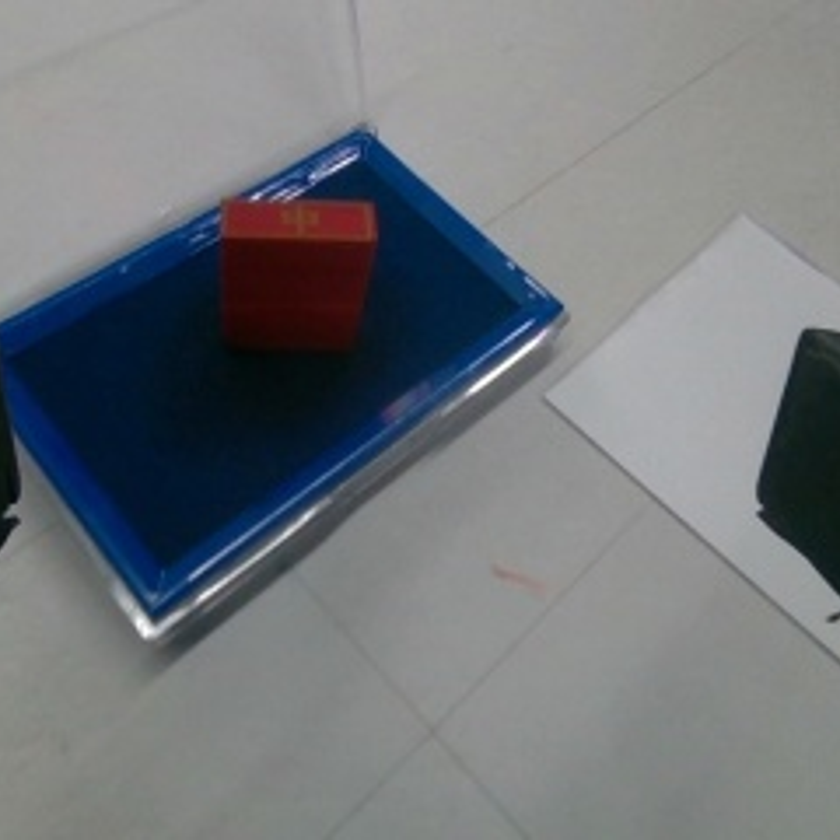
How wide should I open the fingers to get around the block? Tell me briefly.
I'd estimate 1.3 inches.

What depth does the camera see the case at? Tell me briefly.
Looks like 6.6 inches.

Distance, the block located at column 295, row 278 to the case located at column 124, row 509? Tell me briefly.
About 2.5 inches, straight-line.

